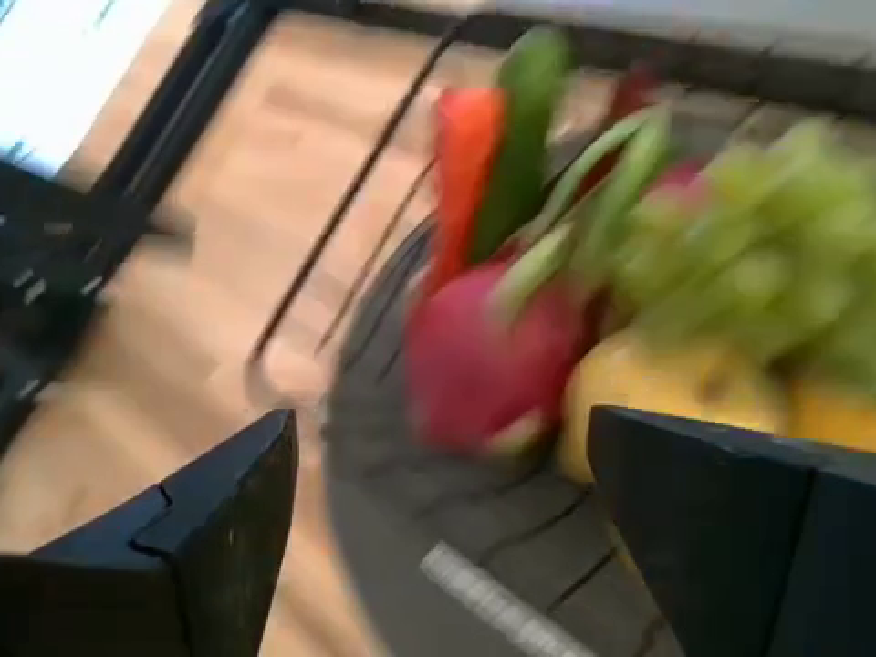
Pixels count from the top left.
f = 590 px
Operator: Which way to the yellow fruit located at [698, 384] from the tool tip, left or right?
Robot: right
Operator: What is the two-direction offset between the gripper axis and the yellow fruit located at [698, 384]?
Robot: right 10.2 cm and down 3.9 cm
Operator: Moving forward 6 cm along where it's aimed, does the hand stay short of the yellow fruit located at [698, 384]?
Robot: yes
